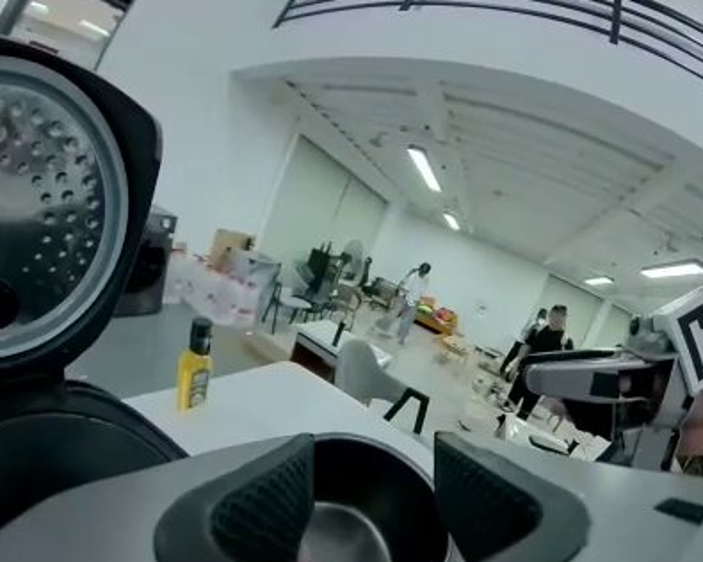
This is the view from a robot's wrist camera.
### which one closer to camera, the spot at pixel (150, 207) or the spot at pixel (536, 219)?
spot at pixel (150, 207)

### Where in the image can you see any inner pot? Write 'None' for anything that's not in the picture.
(360, 534)

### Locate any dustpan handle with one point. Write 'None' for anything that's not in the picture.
None

